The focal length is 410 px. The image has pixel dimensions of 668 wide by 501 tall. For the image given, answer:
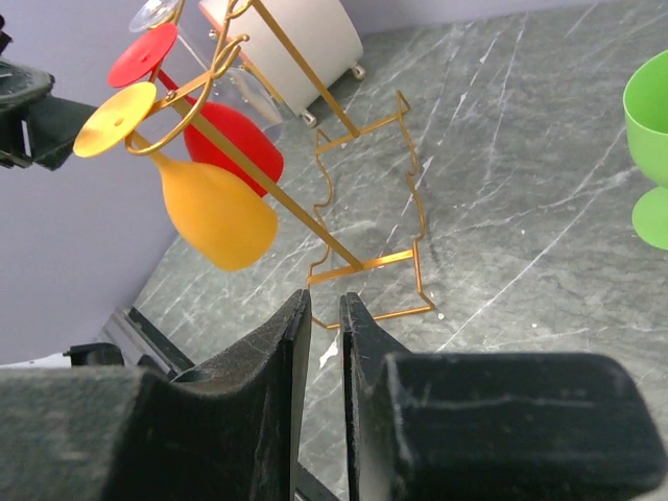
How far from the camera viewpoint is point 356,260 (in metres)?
0.483

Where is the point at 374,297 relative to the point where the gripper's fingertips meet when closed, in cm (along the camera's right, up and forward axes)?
(4.4, -4.7, 37.1)

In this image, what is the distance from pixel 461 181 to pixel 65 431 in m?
0.540

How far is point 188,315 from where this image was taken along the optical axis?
0.712m

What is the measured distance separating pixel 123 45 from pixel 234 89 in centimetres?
45.7

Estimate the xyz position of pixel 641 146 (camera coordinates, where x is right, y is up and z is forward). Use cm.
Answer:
(21.3, 7.2, 28.8)

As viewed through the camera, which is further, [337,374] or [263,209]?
[337,374]

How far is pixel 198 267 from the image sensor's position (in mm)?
763

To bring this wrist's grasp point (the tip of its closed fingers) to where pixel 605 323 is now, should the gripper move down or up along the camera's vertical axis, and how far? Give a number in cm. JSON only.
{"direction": "down", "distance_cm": 5.2}

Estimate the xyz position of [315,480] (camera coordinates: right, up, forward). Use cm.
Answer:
(-2.9, -25.9, 45.3)

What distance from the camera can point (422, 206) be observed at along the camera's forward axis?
0.547 m

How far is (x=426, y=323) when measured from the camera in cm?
46.6

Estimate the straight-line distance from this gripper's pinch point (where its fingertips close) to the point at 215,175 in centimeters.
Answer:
24.6

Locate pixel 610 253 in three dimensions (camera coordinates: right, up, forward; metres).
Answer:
(0.262, -0.005, 0.396)

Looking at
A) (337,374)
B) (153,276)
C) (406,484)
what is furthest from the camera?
(153,276)

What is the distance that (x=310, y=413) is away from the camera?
492 mm

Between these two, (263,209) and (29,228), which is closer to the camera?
(263,209)

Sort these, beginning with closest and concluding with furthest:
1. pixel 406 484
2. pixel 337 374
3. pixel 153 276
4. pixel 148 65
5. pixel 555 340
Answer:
pixel 406 484 → pixel 148 65 → pixel 555 340 → pixel 337 374 → pixel 153 276

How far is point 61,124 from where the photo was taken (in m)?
0.336

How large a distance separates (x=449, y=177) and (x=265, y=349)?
496 millimetres

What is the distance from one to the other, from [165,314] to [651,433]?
80.8 cm

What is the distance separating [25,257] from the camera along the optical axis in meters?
0.717

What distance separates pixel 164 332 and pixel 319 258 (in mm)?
338

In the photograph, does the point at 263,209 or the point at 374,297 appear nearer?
the point at 263,209

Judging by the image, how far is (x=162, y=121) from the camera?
821mm

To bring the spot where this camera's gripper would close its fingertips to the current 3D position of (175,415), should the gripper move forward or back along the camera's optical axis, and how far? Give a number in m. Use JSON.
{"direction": "back", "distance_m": 0.109}

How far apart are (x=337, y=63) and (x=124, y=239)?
54.1 centimetres
